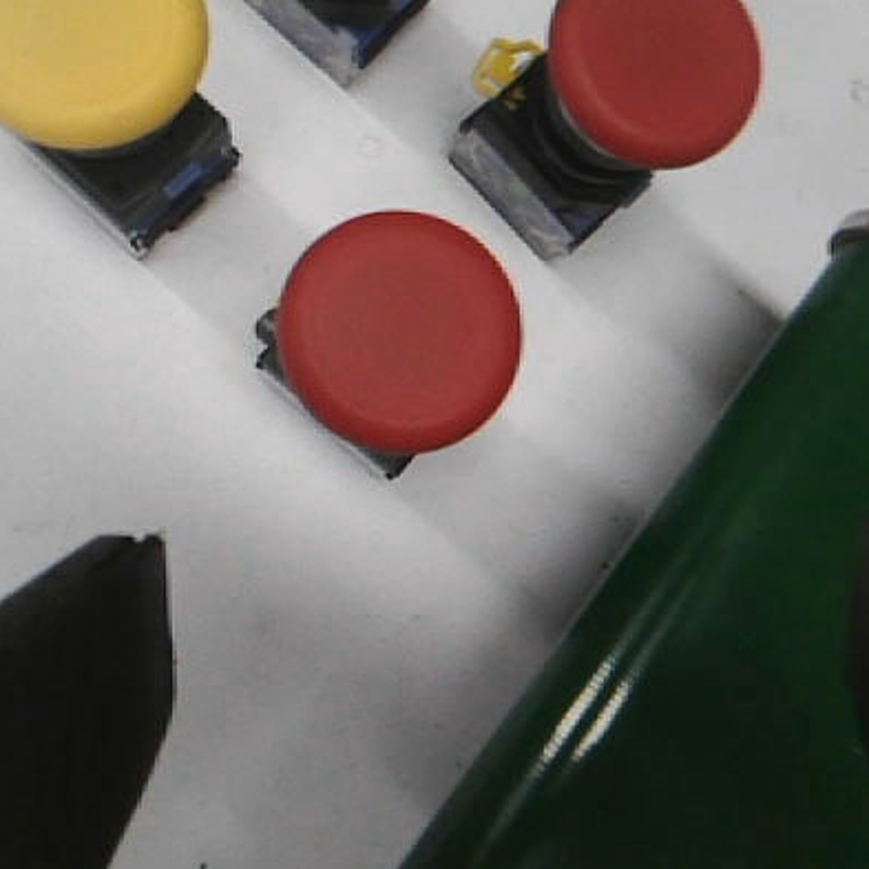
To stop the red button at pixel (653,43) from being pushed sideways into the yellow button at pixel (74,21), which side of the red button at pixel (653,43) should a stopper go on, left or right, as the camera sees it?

left

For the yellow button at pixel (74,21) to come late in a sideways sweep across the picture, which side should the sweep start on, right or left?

right

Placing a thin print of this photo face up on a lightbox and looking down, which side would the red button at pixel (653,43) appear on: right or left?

right

